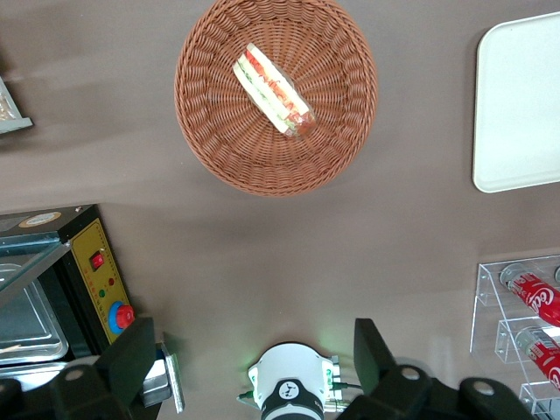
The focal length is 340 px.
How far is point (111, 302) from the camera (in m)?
0.611
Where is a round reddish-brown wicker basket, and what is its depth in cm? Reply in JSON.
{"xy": [220, 149], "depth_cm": 54.8}
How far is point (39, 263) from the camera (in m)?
0.452
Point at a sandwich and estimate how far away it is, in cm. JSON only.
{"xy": [272, 90], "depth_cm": 44.2}
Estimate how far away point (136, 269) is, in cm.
66.0
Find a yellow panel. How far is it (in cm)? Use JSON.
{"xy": [97, 280], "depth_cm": 57.5}
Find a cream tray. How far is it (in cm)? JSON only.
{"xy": [517, 105], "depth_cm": 54.4}
